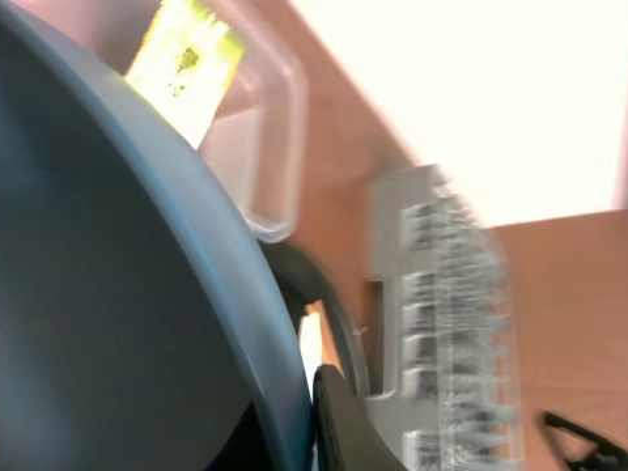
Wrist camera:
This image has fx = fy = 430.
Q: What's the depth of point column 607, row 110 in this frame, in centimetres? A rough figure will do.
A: About 70 centimetres
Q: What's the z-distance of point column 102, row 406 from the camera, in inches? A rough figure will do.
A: About 5 inches
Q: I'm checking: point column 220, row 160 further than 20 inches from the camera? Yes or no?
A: No
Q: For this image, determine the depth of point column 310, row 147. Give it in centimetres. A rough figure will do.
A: About 51 centimetres
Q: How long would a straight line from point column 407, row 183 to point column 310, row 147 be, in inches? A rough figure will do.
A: About 7 inches
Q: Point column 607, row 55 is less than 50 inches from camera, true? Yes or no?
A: Yes
